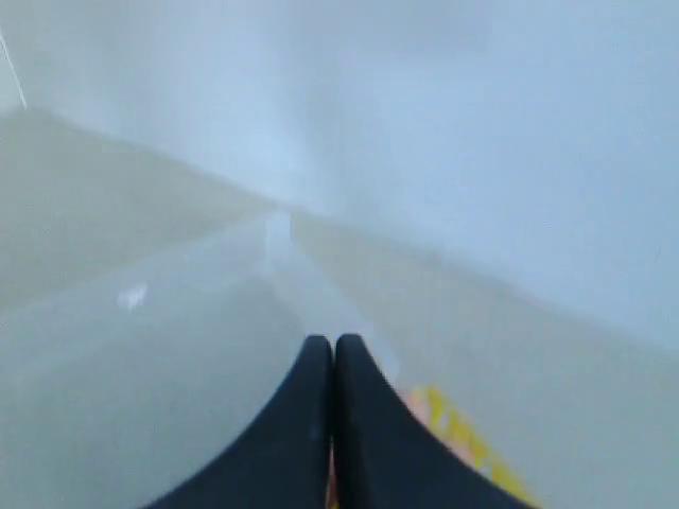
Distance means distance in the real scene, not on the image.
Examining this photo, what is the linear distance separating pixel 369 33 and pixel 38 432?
0.48 metres

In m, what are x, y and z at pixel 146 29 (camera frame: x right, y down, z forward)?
(-0.255, -0.273, 0.703)

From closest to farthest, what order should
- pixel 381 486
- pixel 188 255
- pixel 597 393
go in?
pixel 381 486
pixel 597 393
pixel 188 255

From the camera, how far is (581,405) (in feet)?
1.62

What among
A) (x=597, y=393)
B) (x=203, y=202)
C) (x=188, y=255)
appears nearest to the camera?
(x=597, y=393)

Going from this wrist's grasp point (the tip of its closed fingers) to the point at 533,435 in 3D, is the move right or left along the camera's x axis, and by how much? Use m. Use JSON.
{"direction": "right", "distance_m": 0.173}

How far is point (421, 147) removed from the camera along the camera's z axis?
1.876ft

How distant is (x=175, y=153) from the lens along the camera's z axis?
0.81 metres

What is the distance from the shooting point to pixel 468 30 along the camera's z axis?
0.48 meters

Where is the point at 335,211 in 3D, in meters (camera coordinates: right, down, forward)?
(-0.003, -0.029, 0.688)

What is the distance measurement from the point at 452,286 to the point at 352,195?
0.545 feet

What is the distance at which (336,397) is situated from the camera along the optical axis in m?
0.10

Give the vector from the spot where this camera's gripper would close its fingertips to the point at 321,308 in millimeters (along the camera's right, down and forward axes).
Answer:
(-17, 52, 466)

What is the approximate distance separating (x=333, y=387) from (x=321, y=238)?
595 millimetres

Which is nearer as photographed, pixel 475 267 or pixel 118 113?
pixel 475 267

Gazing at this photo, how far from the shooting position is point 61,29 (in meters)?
0.80

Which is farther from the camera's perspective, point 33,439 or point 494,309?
point 494,309

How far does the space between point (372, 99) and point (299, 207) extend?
0.676ft

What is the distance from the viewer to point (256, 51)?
24.59 inches

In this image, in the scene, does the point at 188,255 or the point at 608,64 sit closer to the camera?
the point at 608,64

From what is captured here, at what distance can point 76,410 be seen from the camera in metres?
0.48

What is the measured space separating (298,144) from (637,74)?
37.6 cm

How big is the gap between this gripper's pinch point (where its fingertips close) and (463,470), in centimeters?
5.4

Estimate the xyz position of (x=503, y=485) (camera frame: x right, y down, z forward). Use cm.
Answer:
(13.4, 20.4, 42.9)

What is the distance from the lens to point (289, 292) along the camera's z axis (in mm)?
608

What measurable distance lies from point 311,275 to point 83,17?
510mm

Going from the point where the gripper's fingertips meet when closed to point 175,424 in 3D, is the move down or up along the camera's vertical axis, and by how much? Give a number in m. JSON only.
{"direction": "down", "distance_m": 0.138}
